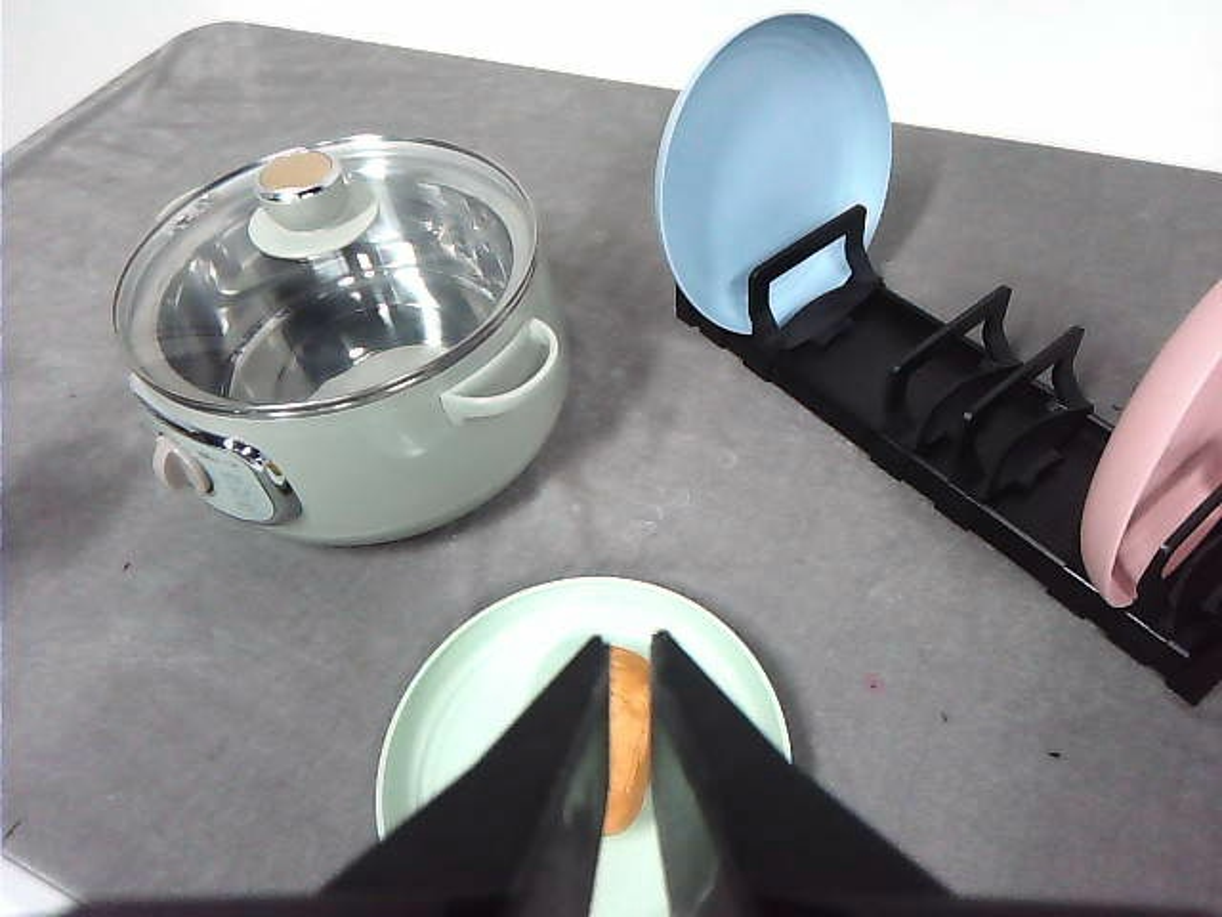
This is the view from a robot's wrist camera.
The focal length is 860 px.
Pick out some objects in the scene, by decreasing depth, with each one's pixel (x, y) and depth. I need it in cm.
1. pot with glass lid: [354, 341]; 59.6 cm
2. light blue plate: [785, 128]; 57.9 cm
3. black dish rack: [1009, 447]; 51.2 cm
4. light green plate: [493, 665]; 46.6 cm
5. orange toy food: [629, 671]; 43.0 cm
6. pink plate: [1161, 459]; 36.1 cm

